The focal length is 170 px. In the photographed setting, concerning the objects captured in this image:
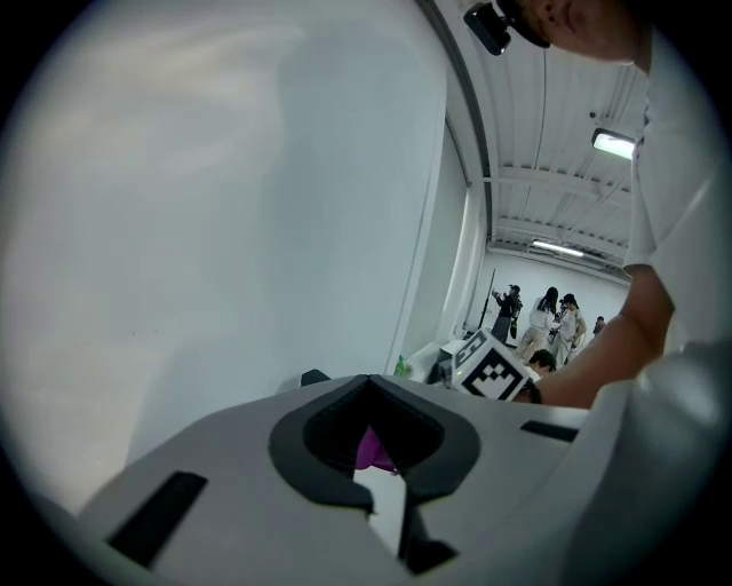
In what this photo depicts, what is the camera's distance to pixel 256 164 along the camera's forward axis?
0.183m

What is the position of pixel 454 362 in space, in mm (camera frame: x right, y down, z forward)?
(107, 86, 189)

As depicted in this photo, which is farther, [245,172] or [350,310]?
[350,310]

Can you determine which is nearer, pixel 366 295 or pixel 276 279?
pixel 276 279

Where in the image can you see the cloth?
(373,449)

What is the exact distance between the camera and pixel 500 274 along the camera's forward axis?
4.391m

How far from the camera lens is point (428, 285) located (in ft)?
5.086

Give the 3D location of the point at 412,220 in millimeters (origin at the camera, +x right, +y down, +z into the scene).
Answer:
(153, -243, 547)

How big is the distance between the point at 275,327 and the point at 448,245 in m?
1.976

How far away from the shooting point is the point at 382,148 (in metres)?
0.358

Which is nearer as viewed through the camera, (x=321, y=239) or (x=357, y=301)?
(x=321, y=239)

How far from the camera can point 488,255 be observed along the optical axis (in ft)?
15.136

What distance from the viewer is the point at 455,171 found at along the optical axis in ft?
5.272

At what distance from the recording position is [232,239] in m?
0.192

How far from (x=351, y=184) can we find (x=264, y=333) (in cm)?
32.8

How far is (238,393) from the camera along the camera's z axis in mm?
229

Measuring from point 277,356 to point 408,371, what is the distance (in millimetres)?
1183

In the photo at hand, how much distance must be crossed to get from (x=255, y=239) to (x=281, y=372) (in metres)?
0.242
